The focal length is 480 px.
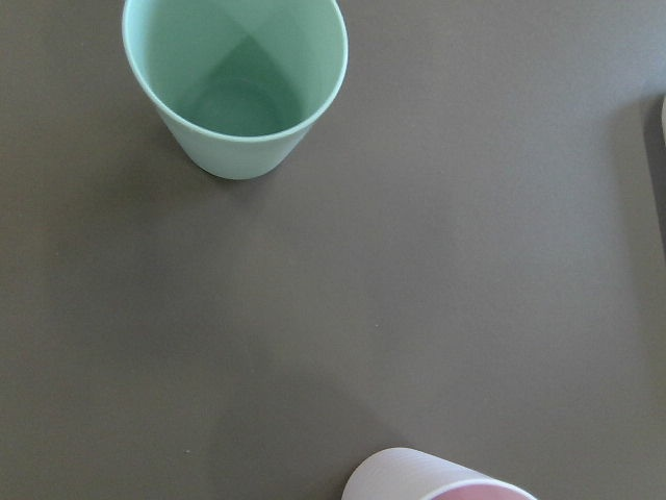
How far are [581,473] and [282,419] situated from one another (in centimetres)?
16.5

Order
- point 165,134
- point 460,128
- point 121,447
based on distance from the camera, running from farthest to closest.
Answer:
point 460,128, point 165,134, point 121,447

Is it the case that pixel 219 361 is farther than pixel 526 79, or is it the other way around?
pixel 526 79

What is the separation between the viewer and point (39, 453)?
207mm

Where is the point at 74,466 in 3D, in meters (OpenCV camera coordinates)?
(-0.112, 0.093, 0.209)

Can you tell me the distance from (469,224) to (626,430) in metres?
0.145

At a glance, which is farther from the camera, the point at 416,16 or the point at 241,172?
the point at 416,16

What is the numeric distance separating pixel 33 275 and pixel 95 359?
4.7cm

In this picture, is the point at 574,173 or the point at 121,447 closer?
the point at 121,447

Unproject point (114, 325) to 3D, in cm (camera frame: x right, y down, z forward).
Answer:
(-9.9, 3.3, 22.0)

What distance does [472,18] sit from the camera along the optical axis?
282 millimetres

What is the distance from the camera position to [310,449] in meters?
0.231

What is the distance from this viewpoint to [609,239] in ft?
0.927

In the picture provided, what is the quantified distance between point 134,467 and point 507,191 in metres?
0.234

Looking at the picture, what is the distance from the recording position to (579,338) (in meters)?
0.270

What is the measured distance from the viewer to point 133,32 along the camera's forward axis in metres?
0.163

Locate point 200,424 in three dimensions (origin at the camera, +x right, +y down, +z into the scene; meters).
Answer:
(-0.061, 0.079, 0.222)

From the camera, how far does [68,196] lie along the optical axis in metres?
0.223

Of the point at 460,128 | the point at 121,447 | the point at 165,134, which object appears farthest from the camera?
the point at 460,128

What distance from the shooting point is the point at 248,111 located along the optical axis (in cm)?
24.4

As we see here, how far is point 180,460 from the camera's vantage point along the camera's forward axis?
0.218 metres

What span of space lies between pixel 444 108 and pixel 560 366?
155 mm

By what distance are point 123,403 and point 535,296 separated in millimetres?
216
